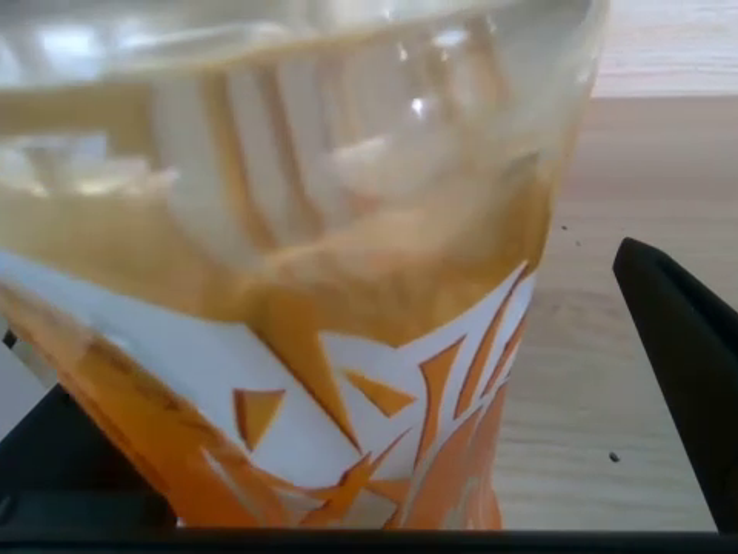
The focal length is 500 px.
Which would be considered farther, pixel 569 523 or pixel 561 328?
pixel 561 328

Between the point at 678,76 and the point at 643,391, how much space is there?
28.2 cm

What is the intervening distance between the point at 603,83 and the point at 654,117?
0.051 meters

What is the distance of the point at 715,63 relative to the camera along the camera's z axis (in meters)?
0.342

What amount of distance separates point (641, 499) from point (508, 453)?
41mm

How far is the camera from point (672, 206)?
255 millimetres

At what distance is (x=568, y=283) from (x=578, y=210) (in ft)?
0.194

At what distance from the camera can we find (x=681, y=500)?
0.485 ft

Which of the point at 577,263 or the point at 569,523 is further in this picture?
the point at 577,263

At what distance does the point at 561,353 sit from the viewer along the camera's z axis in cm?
19.2

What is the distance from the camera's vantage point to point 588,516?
148 millimetres

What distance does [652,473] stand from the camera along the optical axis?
0.156m

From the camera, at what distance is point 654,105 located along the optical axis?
1.112ft

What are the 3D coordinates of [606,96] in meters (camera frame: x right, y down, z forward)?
(0.173, -0.132, 0.357)

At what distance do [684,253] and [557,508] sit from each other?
14.7 centimetres

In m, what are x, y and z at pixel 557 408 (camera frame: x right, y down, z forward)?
(0.067, 0.047, 0.175)

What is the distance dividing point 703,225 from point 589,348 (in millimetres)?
109

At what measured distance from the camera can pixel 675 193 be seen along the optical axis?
0.865ft

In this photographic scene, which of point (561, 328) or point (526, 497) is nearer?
point (526, 497)

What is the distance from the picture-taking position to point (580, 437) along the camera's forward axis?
167mm

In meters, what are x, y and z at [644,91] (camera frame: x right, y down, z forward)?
(0.203, -0.136, 0.358)
